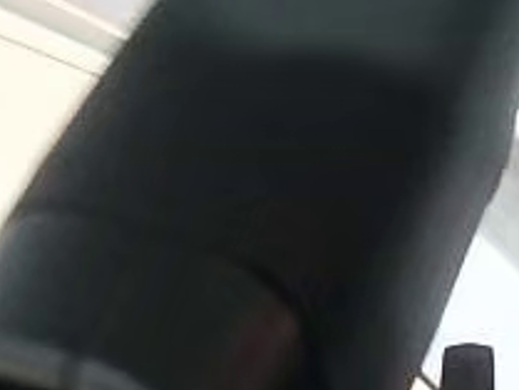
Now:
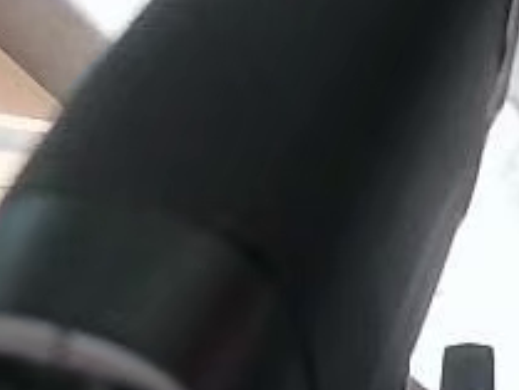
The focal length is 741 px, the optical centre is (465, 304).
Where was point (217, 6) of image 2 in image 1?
on the gripper
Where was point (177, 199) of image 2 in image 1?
on the gripper
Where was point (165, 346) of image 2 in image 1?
on the gripper
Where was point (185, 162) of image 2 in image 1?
on the gripper
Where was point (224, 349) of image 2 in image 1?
on the gripper
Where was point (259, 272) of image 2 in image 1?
on the gripper
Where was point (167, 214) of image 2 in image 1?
on the gripper
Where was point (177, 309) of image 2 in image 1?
on the gripper
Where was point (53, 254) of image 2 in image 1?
on the gripper
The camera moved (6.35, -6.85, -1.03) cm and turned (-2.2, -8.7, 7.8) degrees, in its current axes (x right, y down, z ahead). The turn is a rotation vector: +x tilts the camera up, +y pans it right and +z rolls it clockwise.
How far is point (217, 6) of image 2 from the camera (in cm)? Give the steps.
Match in image 1: it moves with the camera, so can't triangulate
Depth: about 6.1 cm
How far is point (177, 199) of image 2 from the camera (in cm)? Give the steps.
Match in image 1: it moves with the camera, so can't triangulate
Depth: about 5.0 cm
